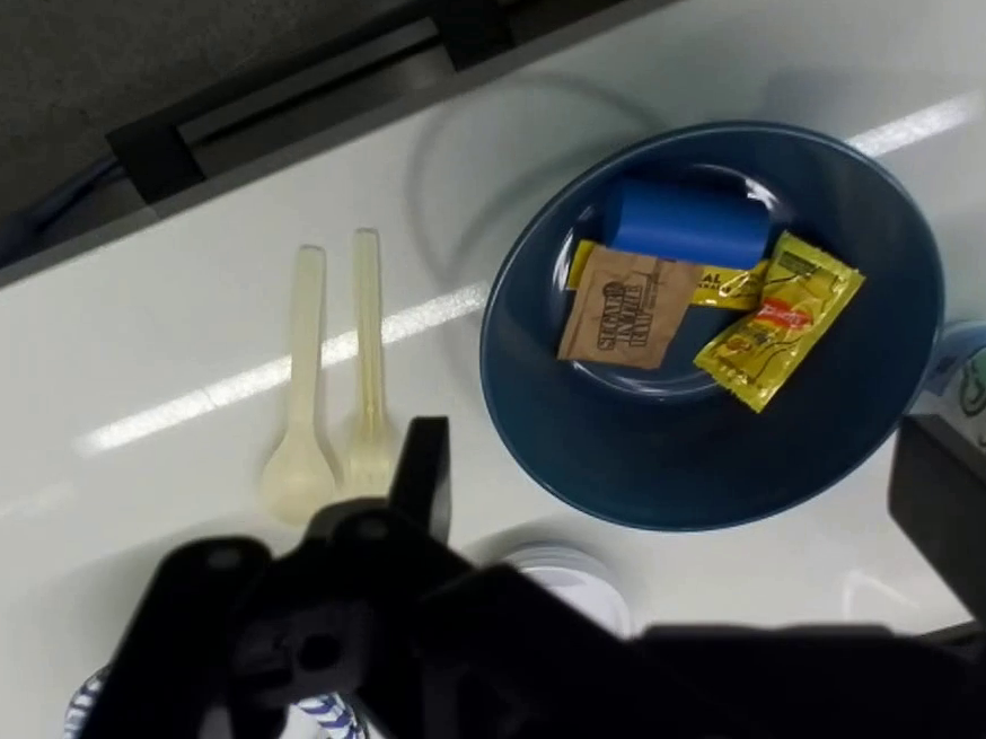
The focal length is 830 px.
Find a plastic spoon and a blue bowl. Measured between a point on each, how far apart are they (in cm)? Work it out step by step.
Plastic spoon: at (297, 481), depth ≈ 40.9 cm
Blue bowl: at (637, 441), depth ≈ 38.4 cm
Offset across the image ≈ 16.6 cm
Depth offset = 40.9 − 38.4 = 2.5 cm
Distance = √(offset across the image² + depth offset²) = √(16.6² + 2.5²) = 16.8 cm
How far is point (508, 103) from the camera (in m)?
0.333
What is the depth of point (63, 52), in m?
1.146
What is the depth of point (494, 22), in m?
0.419
